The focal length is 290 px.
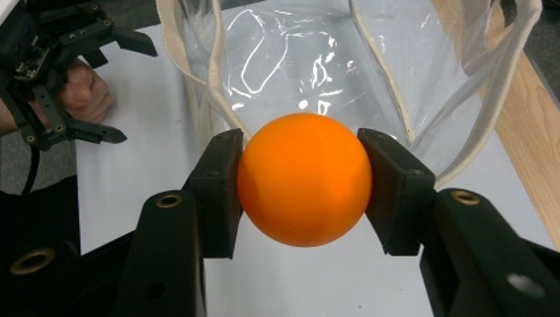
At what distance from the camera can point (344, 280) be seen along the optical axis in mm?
299

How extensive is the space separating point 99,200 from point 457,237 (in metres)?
0.371

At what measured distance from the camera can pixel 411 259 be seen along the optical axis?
11.86 inches

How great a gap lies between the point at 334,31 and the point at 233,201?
0.360 meters

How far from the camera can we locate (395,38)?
37.2cm

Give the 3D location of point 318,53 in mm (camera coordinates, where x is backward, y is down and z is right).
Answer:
(-375, -137, 52)

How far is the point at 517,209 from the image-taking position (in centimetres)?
31.0

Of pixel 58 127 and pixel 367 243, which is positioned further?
pixel 367 243

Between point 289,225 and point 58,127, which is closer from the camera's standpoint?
point 289,225

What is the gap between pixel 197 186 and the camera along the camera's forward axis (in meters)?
0.077

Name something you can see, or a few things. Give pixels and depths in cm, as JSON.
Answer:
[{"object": "smooth orange ball", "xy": [304, 178], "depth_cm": 8.4}]

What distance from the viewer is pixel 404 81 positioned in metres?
0.354

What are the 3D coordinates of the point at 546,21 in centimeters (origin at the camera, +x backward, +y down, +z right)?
(-112.6, -53.6, 104.8)

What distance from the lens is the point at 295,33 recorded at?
38.5 centimetres

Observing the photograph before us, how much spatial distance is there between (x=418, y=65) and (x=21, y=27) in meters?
0.407

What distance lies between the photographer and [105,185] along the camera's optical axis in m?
0.339

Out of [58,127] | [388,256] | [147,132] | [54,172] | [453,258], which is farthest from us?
[54,172]

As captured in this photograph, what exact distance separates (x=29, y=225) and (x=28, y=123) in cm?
28.7
